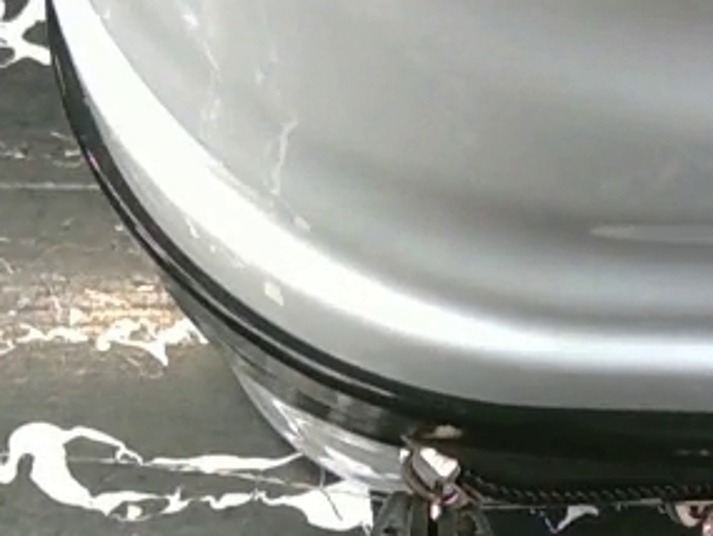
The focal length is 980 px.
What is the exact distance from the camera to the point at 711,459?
4.91 inches

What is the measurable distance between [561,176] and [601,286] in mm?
18

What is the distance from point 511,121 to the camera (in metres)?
0.076

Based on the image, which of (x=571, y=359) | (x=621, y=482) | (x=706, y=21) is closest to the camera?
(x=706, y=21)

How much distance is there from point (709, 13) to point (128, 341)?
0.220 m

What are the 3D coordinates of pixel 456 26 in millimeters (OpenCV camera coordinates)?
(7, -17, 70)

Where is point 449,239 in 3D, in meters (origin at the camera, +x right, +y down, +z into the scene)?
(0.009, -0.002, 0.091)

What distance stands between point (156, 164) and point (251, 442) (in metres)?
0.159

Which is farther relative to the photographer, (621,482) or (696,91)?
(621,482)

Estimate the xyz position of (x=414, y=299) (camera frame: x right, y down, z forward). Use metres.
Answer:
(0.006, 0.003, 0.101)

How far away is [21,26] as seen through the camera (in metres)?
0.301

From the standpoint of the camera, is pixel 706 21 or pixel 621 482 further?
pixel 621 482

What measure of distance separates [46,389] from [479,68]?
0.697 ft

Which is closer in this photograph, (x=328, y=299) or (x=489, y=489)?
(x=328, y=299)

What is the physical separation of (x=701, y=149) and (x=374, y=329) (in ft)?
0.139

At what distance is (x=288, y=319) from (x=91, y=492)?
0.159m

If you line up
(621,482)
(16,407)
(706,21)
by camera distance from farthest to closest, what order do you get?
(16,407) → (621,482) → (706,21)

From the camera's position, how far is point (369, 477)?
0.234 m

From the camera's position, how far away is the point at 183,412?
0.847 ft

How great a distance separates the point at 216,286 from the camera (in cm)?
11.5

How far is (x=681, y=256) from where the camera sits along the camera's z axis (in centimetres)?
8.8

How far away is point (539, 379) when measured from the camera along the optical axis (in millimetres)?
107

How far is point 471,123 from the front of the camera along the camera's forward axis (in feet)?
0.252
